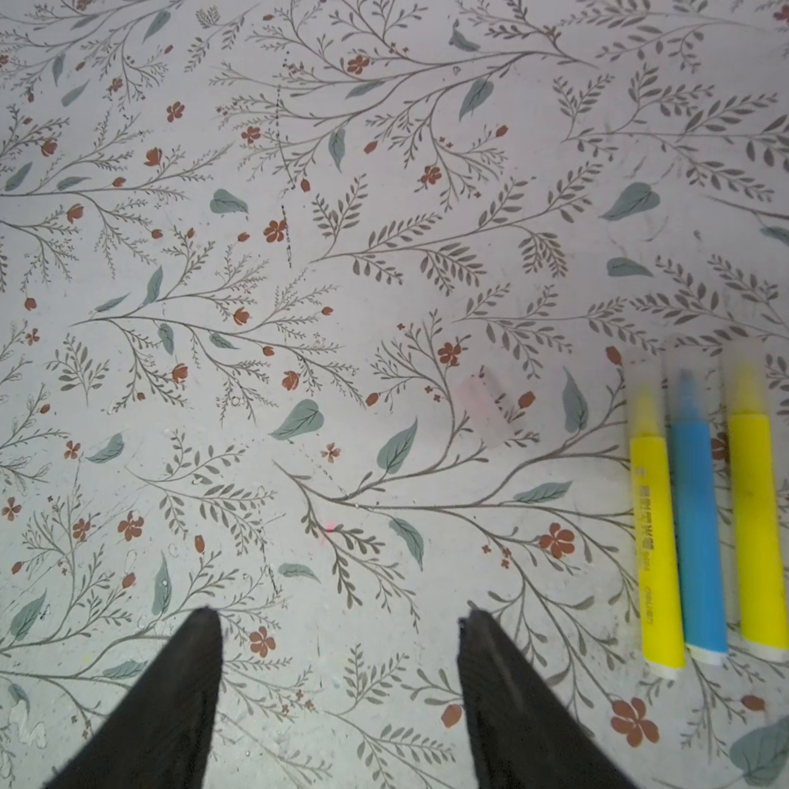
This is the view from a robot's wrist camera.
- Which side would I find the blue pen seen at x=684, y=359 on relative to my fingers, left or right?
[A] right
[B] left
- [A] right
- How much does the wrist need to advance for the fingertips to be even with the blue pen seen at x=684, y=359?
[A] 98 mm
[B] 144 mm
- [B] 144 mm
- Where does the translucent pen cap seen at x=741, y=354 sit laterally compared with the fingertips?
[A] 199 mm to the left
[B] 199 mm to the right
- [B] 199 mm to the right
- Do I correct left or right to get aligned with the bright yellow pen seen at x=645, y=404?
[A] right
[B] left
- [A] right
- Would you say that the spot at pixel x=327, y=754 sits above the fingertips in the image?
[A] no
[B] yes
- [A] no
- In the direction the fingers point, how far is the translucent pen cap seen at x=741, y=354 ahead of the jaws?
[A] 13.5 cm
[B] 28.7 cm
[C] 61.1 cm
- [A] 13.5 cm
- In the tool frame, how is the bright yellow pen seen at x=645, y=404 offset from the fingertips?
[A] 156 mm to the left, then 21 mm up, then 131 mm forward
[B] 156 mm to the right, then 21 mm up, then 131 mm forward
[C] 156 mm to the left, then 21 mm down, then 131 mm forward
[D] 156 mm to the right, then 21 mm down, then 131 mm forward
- [D] 156 mm to the right, then 21 mm down, then 131 mm forward
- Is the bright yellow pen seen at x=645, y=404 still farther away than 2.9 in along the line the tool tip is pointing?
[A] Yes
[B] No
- [A] Yes
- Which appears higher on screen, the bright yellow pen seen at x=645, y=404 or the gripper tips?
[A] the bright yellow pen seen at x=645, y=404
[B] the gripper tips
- [A] the bright yellow pen seen at x=645, y=404
